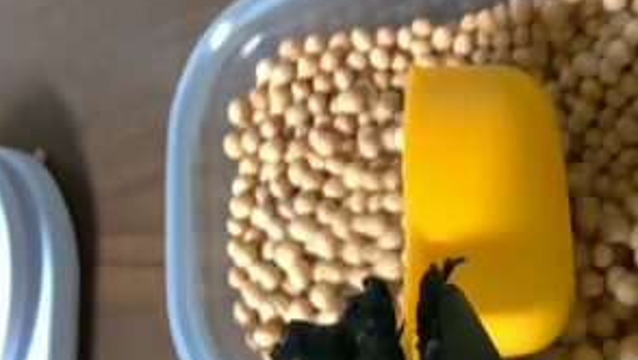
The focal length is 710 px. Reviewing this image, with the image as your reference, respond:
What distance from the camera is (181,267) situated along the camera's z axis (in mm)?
200

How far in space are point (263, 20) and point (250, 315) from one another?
7.9 centimetres

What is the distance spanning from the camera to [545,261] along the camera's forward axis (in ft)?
0.407

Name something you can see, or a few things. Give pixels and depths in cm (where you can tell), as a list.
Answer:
- clear plastic tub (200,165)
- yellow scoop (487,200): 12.5 cm

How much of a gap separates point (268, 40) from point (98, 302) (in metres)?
0.197

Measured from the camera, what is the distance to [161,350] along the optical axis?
1.029 feet

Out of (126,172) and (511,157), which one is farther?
(126,172)

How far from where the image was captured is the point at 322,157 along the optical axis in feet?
0.631

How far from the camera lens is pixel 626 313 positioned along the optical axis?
5.65 inches

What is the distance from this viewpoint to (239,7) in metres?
0.191

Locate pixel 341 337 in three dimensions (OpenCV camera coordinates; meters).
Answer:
(0.003, 0.018, 0.086)

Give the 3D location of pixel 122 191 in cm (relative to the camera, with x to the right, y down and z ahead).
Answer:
(-9.1, 0.4, 34.4)

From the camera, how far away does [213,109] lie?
0.679 ft

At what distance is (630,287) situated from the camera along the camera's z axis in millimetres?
142

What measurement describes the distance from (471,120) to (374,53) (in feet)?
0.195

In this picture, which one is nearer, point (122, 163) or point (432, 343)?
point (432, 343)

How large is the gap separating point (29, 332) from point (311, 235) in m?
0.196

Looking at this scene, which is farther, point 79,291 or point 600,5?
point 79,291
